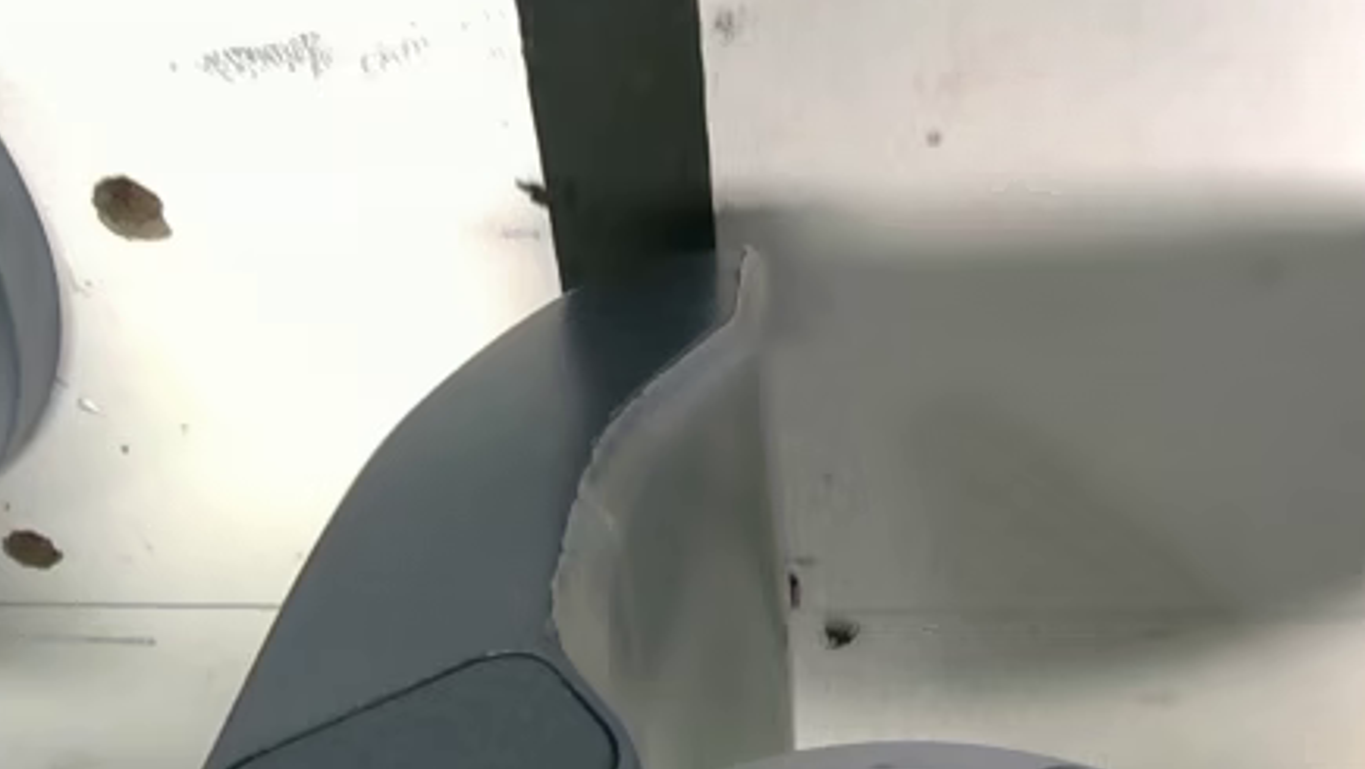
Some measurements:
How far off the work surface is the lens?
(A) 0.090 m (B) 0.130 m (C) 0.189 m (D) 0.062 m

B

